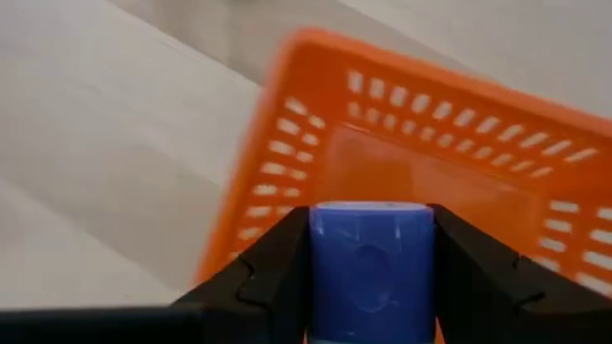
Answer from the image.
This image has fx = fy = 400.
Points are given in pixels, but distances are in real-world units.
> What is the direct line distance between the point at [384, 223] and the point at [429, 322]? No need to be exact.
2 cm.
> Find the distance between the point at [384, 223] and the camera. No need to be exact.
8 cm.
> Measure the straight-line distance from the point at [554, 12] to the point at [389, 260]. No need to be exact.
14 cm.
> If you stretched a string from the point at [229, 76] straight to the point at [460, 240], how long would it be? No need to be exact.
12 cm.
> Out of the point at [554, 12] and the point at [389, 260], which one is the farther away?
The point at [554, 12].
